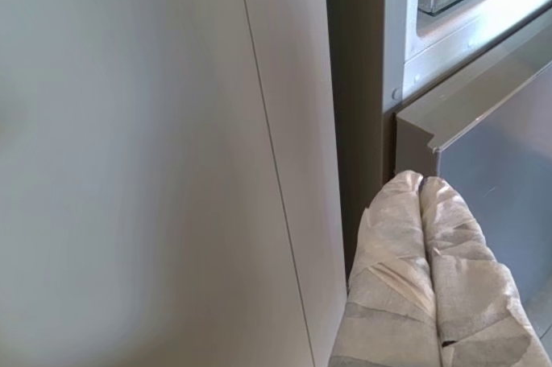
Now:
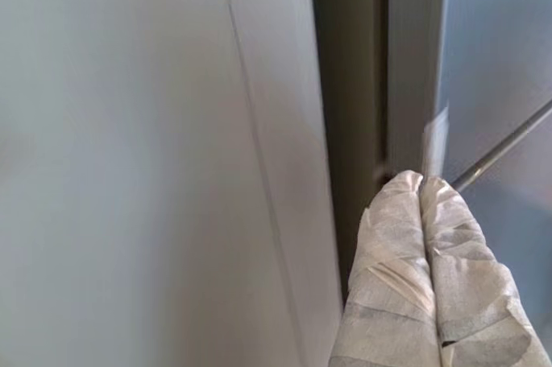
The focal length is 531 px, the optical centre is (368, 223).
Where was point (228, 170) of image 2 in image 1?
[225, 88]
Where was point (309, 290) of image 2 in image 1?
[312, 229]
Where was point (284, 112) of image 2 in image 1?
[288, 26]
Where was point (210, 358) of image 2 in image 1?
[207, 295]
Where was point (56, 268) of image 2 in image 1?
[34, 187]
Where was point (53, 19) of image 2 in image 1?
out of view
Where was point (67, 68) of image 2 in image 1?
out of view
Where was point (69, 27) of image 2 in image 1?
out of view
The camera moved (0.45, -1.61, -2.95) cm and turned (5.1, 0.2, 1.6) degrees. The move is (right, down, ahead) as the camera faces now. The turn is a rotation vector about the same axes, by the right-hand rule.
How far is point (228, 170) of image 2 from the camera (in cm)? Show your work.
Same point in image 1: (225, 88)
Lens distortion: small
Corrected for the turn = (225, 88) rotated by (-5.1, -0.2, -1.6) degrees = (223, 141)
Parallax in y = 141 - 170 = -29 px
Pixels from centre = 141 - 223 = -82 px
Depth = (focal length * move down - pixels from centre * move ahead) / parallax = (531 * (-1.61) - (-82) * (-2.95)) / (-29) = (-854.91 - 241.9) / (-29) = -1096.81 / (-29) = 37.8 cm
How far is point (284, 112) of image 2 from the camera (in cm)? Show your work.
Same point in image 1: (288, 26)
Lens distortion: small
Corrected for the turn = (288, 26) rotated by (-5.1, -0.2, -1.6) degrees = (284, 80)
Parallax in y = 80 - 112 = -32 px
Pixels from centre = 80 - 223 = -143 px
Depth = (focal length * move down - pixels from centre * move ahead) / parallax = (531 * (-1.61) - (-143) * (-2.95)) / (-32) = (-854.91 - 421.85) / (-32) = -1276.76 / (-32) = 39.9 cm
